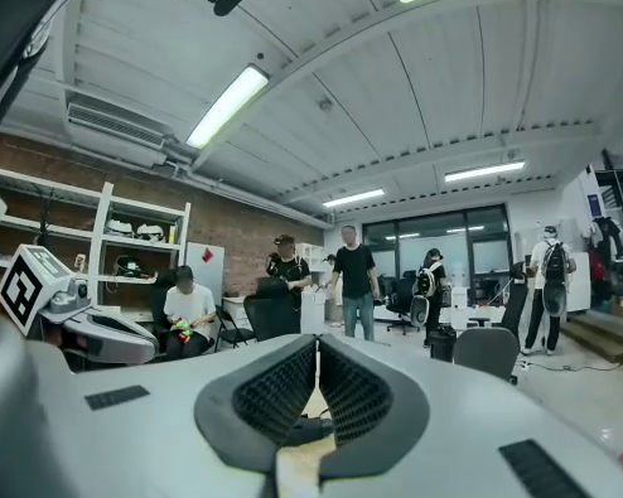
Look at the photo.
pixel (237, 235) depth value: 356.5 centimeters
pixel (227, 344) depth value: 244.7 centimeters
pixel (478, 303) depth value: 323.7 centimeters
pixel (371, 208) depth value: 477.8 centimeters
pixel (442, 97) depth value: 140.2 centimeters
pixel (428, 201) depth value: 387.9 centimeters
